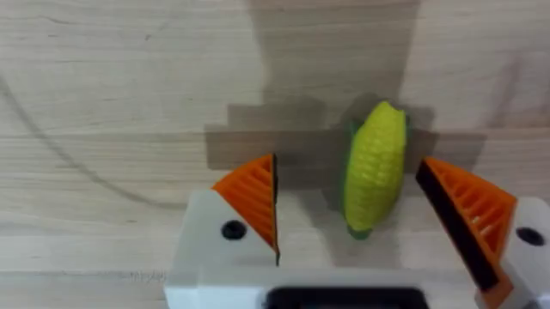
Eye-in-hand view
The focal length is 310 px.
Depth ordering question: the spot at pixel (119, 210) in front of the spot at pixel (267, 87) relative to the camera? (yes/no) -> No.
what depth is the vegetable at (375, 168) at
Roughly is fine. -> Maybe 18 cm.
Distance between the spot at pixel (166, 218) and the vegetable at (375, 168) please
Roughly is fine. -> About 16 cm apart.
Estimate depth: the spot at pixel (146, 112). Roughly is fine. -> I'd say 19 cm.
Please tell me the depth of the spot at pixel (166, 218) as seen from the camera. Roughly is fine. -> Looks like 24 cm.
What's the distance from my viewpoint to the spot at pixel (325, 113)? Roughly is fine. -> Approximately 19 cm.
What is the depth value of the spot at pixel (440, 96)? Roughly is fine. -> Looks like 18 cm.
